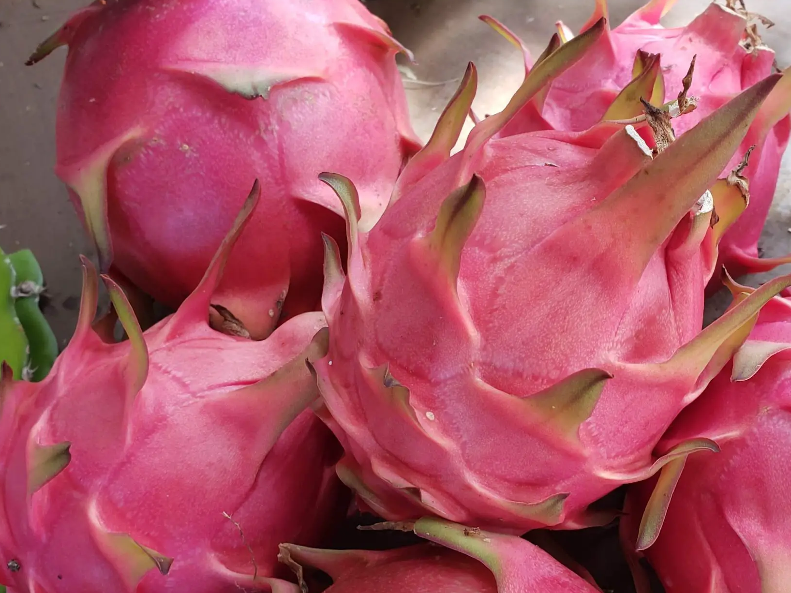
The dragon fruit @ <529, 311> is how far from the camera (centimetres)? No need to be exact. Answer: 32 cm
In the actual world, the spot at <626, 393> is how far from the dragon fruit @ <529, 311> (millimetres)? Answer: 32 mm
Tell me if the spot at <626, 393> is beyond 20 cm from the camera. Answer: Yes
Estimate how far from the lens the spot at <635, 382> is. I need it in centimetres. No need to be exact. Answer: 33 cm
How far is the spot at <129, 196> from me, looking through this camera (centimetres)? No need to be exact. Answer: 39 cm
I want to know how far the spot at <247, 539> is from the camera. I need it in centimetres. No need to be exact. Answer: 37 cm
